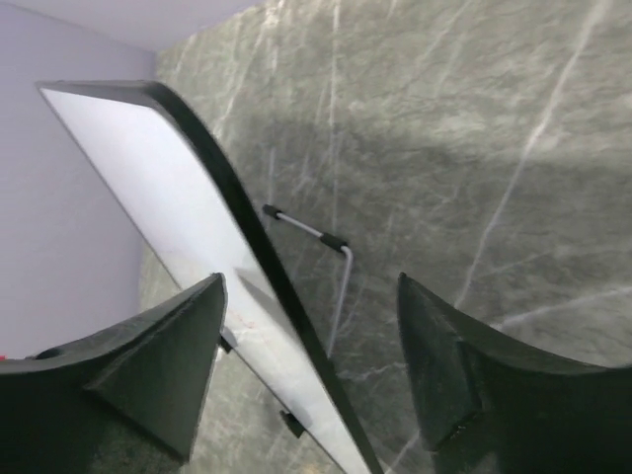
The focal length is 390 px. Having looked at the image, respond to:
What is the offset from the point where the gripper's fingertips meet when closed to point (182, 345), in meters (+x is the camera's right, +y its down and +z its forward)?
(-0.033, 0.011, -0.046)

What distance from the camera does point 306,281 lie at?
0.377m

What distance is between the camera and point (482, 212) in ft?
0.794

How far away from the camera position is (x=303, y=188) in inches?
15.07

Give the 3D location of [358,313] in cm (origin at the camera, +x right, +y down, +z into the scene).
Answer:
(2.9, 6.5, 32.3)

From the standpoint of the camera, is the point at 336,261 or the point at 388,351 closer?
the point at 388,351

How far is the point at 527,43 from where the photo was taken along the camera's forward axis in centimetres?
22.2

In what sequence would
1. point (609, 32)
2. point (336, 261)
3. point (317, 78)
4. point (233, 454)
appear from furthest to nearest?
point (233, 454) → point (317, 78) → point (336, 261) → point (609, 32)

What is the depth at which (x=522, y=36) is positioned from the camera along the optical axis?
224 millimetres

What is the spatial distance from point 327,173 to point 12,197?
2.117 feet

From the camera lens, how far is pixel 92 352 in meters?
0.076

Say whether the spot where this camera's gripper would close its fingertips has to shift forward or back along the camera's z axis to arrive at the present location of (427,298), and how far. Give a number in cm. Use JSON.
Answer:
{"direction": "back", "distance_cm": 3.4}

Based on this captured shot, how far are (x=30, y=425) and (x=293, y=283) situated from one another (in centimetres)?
33.9

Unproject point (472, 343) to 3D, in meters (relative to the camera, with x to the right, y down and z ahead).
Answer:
(0.032, 0.023, 0.083)

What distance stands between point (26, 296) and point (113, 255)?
16.4cm

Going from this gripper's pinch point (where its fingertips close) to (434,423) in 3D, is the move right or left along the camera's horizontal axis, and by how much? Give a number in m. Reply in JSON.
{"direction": "right", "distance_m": 0.033}

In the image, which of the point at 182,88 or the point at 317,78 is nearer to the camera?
the point at 317,78

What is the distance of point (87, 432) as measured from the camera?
0.065 meters

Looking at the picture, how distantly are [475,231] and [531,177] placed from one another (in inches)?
1.82

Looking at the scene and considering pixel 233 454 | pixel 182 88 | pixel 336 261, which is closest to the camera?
pixel 336 261

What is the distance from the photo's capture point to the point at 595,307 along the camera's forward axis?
0.196m

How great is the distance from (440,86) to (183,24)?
0.475 m

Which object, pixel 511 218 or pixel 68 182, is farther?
pixel 68 182

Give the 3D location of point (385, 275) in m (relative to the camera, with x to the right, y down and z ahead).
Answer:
(0.048, 0.031, 0.302)

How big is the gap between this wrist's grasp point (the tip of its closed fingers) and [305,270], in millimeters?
230

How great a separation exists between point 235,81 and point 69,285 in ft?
1.839

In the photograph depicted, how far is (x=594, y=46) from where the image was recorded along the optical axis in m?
0.198
